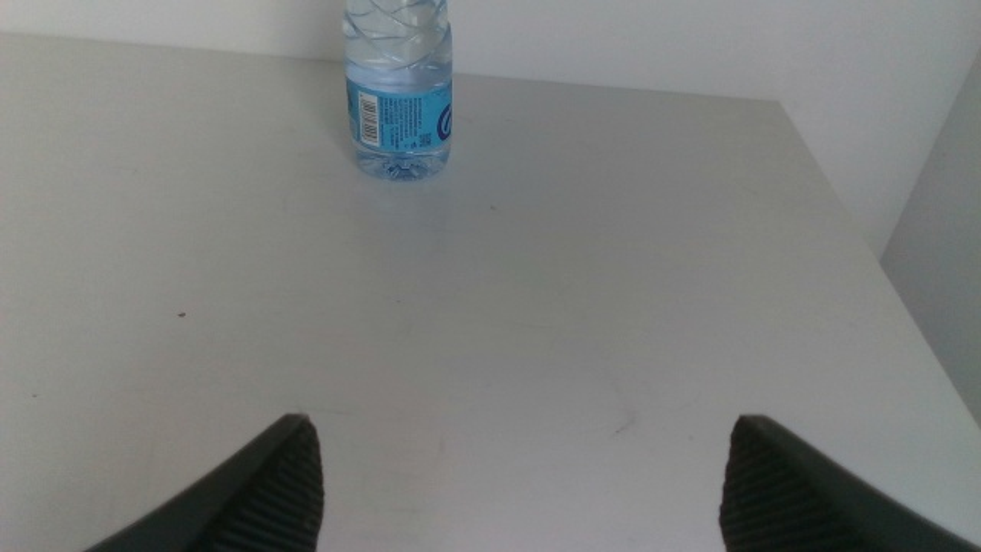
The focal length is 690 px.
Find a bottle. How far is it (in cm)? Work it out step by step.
Location: (396, 29)
Edges: (348, 90), (451, 90)
Apparent span = 451 − 348 = 103 px
Physical span ≈ 6.5 cm
Depth = focal length × physical span / apparent span = 690 × 6.5 / 103 = 43.5 cm
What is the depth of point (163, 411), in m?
0.29
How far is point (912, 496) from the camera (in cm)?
27.7
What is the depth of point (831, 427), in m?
0.30
